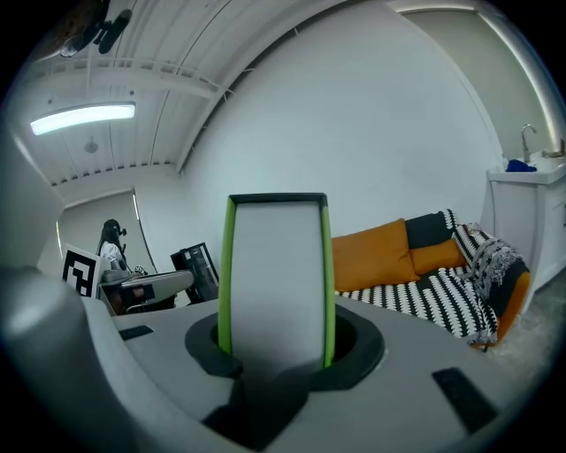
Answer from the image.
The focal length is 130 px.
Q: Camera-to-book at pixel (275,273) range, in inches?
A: 2.4 inches
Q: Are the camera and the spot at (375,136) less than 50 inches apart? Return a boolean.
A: true
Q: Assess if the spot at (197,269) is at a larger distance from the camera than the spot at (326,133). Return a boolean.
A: true
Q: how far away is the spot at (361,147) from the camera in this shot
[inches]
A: 29.2 inches
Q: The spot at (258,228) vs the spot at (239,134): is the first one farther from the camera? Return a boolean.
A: false
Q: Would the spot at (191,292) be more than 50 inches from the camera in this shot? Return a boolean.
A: true
